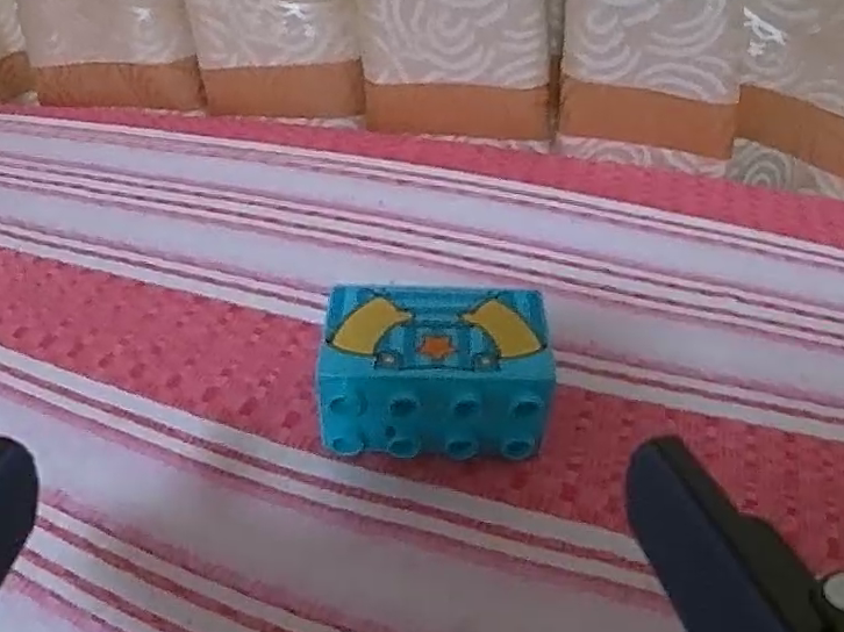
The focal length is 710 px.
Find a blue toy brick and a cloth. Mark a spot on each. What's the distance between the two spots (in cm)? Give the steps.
Blue toy brick: pixel (437, 371), depth ≈ 18.0 cm
Cloth: pixel (117, 609), depth ≈ 15.6 cm
Gap across the image ≈ 10.0 cm
Depth gap = 18.0 - 15.6 = 2.4 cm
Total distance = sqrt(gap across the image^2 + depth gap^2) = sqrt(10.0^2 + 2.4^2) = 10.3 cm
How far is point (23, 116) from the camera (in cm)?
42.2
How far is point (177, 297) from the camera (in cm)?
26.1
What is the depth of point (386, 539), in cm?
17.2
